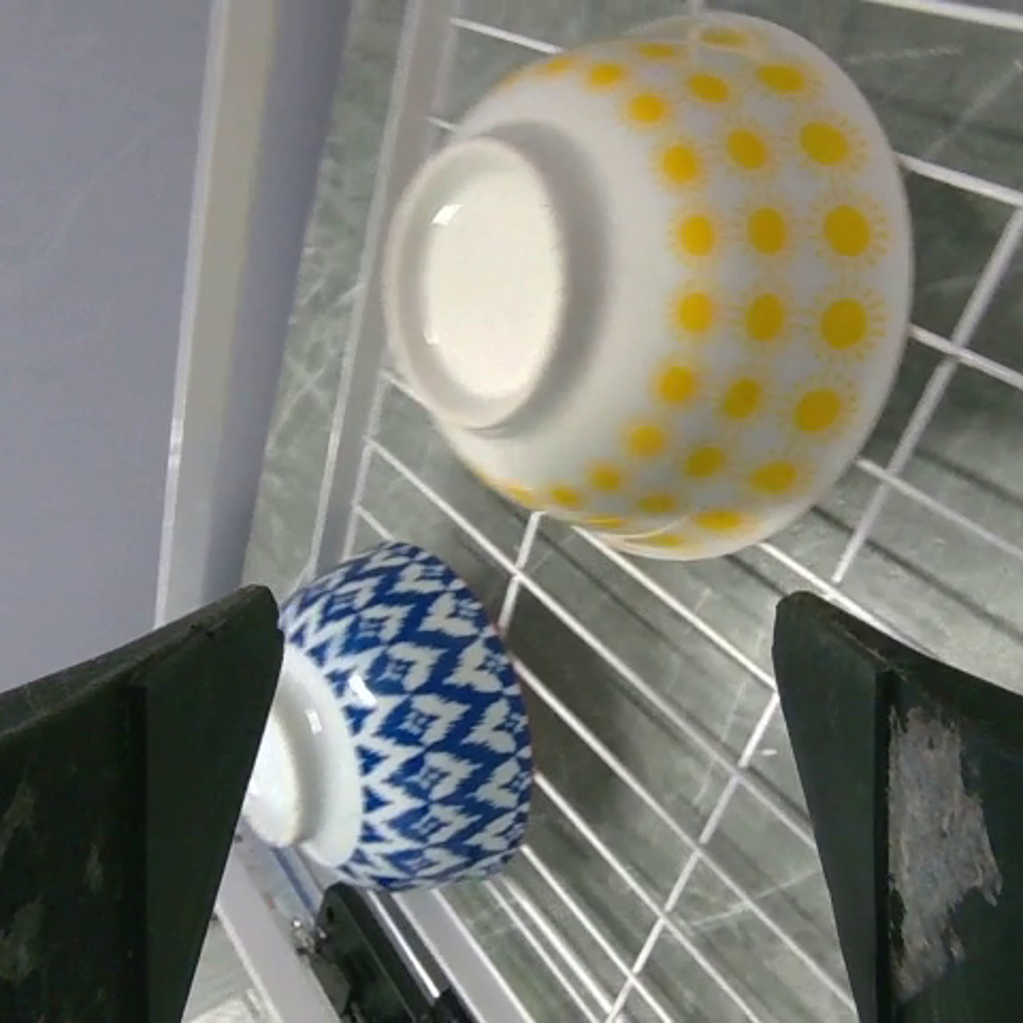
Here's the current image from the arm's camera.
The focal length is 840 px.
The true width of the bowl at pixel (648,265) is 10 cm.
